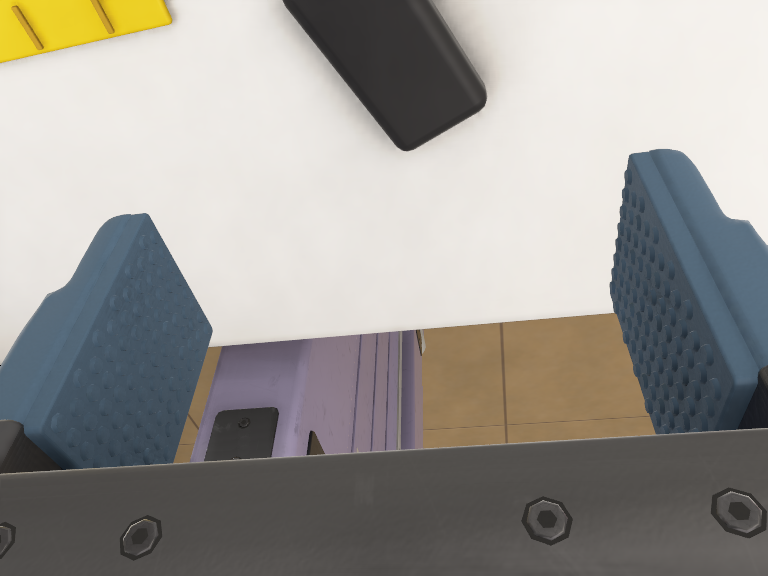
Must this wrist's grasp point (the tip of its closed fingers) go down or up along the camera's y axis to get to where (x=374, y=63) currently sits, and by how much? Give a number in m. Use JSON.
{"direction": "up", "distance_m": 0.062}

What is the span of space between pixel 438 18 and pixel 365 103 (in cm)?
3.5

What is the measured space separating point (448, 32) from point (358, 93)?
0.034 m

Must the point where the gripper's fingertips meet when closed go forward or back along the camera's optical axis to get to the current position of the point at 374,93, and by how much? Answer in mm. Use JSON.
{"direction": "forward", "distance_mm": 63}

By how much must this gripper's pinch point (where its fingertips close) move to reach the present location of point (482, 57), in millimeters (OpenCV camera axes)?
(31, -69, 68)

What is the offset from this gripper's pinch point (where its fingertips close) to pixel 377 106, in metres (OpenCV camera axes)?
(-0.003, -0.052, 0.066)

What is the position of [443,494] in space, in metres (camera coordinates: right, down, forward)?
(0.006, 0.022, 0.063)

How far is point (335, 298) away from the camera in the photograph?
28.4cm

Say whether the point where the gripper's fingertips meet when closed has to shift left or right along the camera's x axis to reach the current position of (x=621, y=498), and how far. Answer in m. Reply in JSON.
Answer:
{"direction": "right", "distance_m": 0.022}

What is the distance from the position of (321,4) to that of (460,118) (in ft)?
0.186

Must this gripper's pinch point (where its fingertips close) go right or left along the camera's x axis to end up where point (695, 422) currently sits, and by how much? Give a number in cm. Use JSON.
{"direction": "right", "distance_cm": 4.5}

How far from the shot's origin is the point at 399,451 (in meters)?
0.068

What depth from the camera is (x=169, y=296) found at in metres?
0.130

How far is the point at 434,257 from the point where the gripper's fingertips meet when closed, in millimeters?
134

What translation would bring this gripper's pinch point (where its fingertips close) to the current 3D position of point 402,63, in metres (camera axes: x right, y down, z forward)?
(0.004, -0.062, 0.056)

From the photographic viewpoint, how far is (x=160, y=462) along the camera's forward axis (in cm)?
11.9

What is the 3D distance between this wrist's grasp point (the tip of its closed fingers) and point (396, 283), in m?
0.145

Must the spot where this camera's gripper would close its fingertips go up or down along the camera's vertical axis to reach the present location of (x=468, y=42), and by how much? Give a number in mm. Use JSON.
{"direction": "up", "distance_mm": 72}

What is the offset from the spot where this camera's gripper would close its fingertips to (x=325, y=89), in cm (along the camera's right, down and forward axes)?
(-2.2, -6.1, 7.8)

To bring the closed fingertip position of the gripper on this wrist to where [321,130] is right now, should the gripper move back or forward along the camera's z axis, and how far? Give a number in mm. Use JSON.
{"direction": "forward", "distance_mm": 89}
